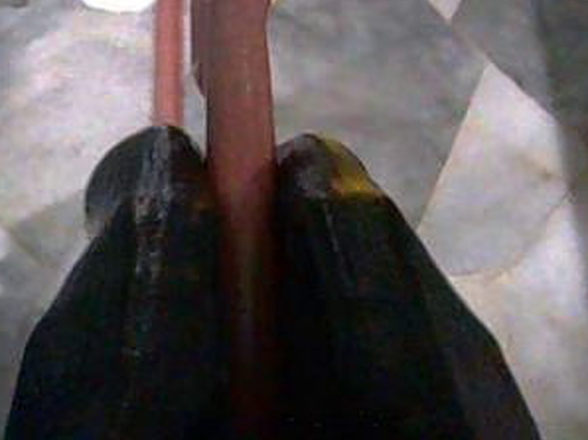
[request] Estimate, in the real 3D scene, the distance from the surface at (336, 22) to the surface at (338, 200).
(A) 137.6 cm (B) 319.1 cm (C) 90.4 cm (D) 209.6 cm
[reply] (C) 90.4 cm
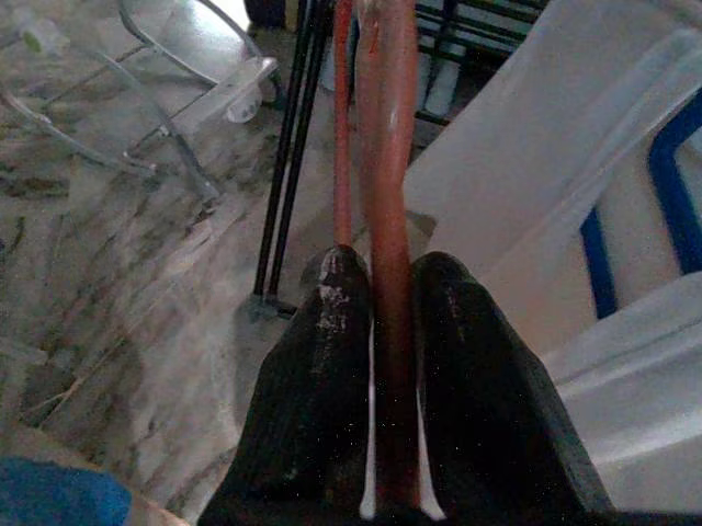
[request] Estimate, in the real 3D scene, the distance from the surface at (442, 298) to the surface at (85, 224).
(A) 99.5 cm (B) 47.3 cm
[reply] (A) 99.5 cm
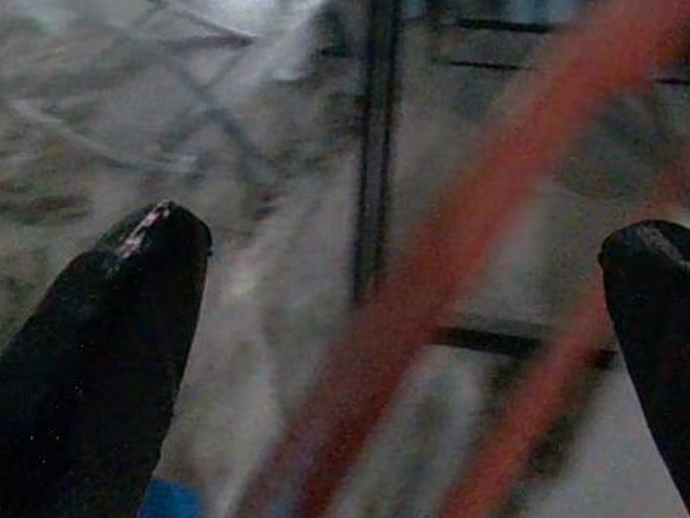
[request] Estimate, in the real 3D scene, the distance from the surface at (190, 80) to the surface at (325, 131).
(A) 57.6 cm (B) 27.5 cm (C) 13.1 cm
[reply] (B) 27.5 cm
